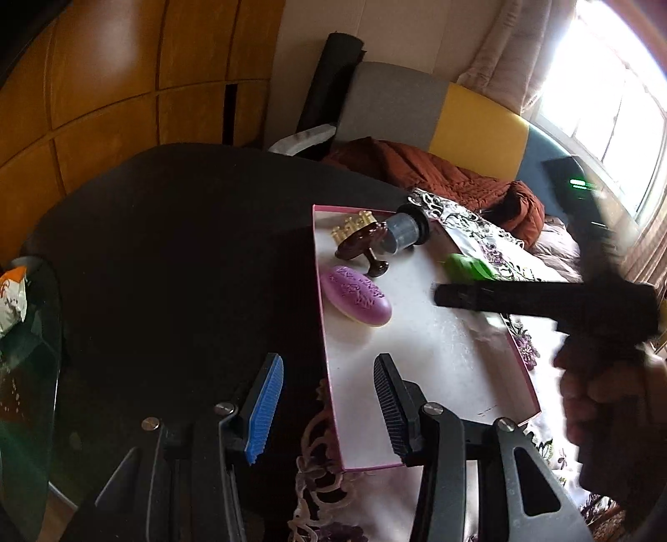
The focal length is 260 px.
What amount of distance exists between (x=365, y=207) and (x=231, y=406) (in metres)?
0.376

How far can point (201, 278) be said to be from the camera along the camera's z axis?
238 mm

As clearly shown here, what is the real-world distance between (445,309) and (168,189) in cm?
44.9

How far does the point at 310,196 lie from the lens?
1.275ft

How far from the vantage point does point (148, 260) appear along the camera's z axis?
23.9 centimetres

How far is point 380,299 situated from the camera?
0.220m

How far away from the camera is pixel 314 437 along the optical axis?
156 mm

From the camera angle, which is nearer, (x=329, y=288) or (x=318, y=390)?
(x=318, y=390)

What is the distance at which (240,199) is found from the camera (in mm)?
350

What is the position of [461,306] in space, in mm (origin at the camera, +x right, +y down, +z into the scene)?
(97, 11, 168)

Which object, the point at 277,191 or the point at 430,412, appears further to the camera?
the point at 277,191

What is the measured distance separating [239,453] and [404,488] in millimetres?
143

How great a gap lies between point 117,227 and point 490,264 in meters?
0.589

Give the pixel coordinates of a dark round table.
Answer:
[188, 250]

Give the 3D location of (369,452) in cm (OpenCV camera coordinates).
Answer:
(2.9, 11.3, 15.2)

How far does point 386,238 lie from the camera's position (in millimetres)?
286

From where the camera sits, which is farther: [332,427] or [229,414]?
[332,427]

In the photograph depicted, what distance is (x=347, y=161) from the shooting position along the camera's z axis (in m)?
0.763
